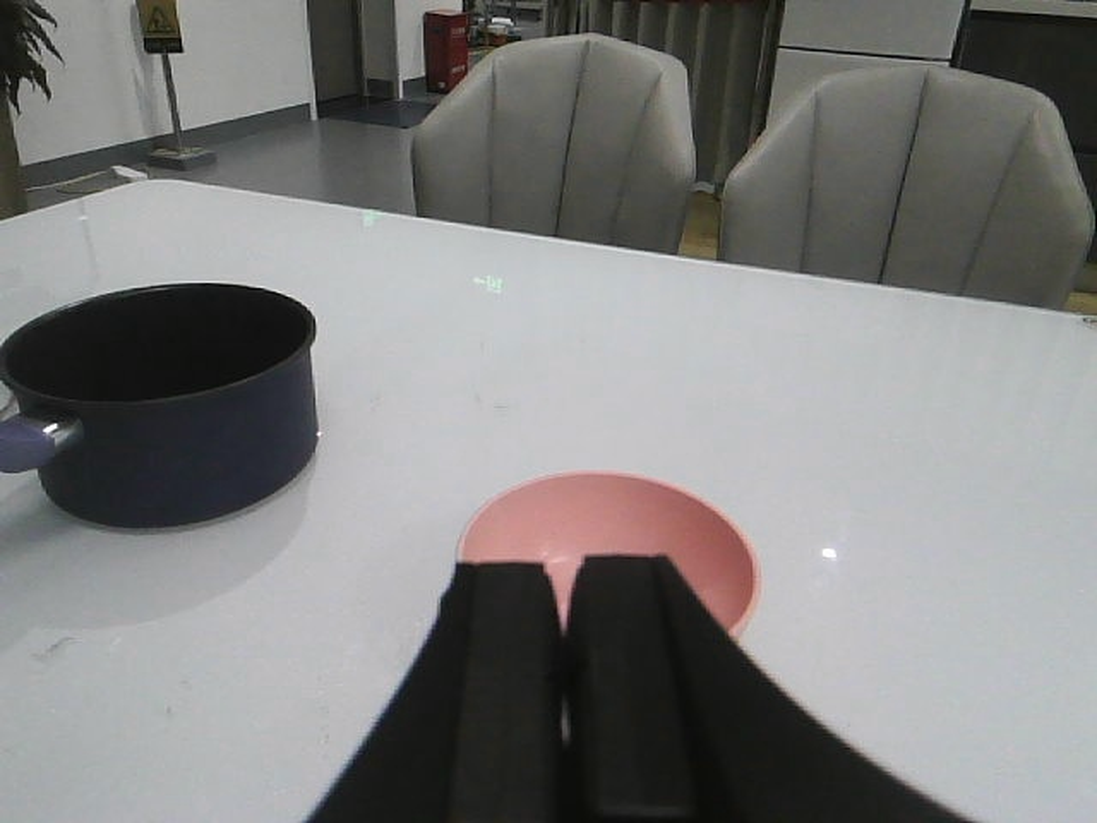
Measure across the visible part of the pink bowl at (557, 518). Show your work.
Physical span ≈ 13.3 cm
Opposite edges: (463, 533), (757, 562)
Span in pixels = √((757 − 463)² + (562 − 533)²) = 295 px
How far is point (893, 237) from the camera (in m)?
1.260
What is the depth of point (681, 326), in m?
0.756
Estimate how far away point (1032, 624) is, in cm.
43.2
